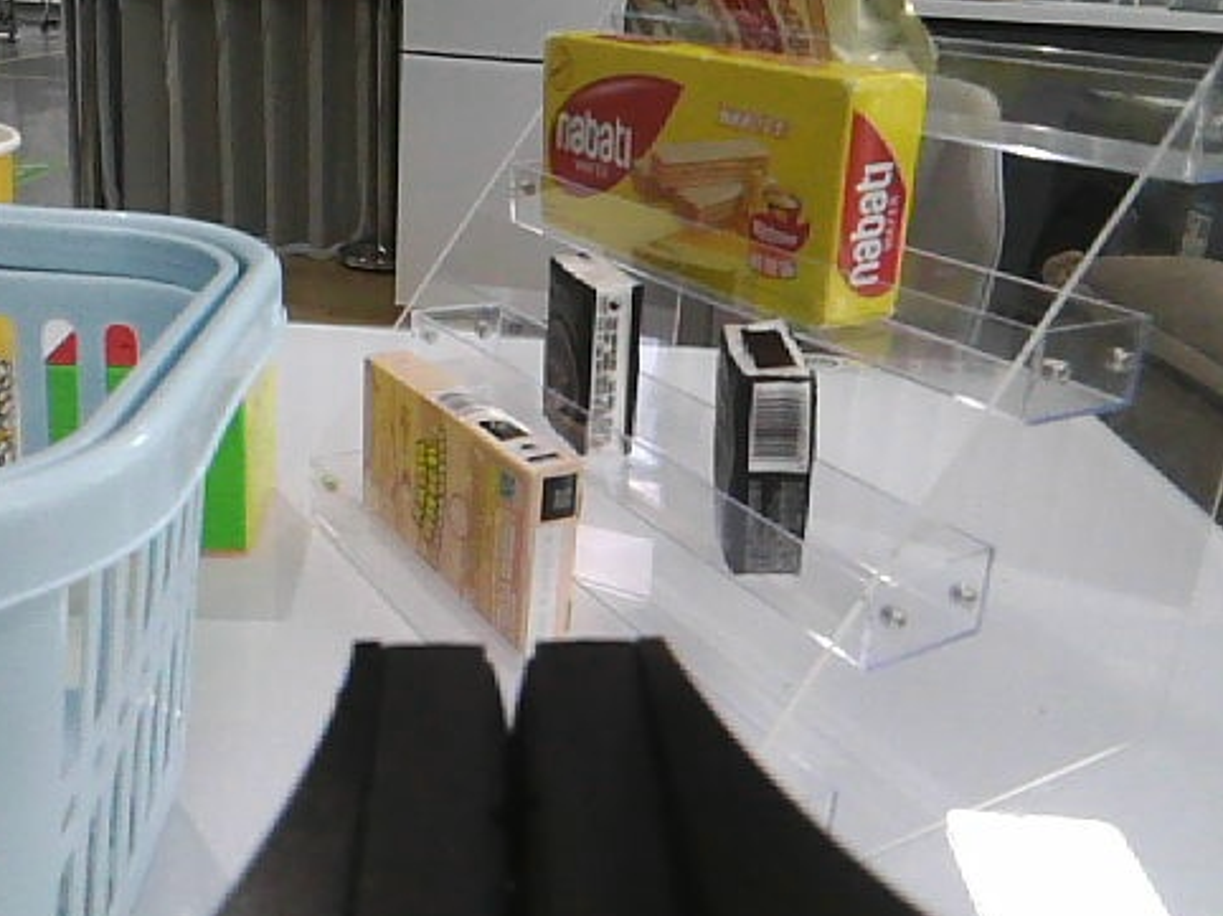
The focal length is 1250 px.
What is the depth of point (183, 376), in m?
0.261
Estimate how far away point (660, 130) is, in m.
0.521
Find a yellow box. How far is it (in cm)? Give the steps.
Pixel: (744, 173)
Edges: (708, 285), (739, 51)
Span in pixels = √((739 - 708)² + (285 - 51)²) = 236 px
Actual span ≈ 9.2 cm
Distance = focal length · actual span / span in pixels = 1250 · 9.2 / 236 = 48.7 cm
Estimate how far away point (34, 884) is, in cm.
25.6
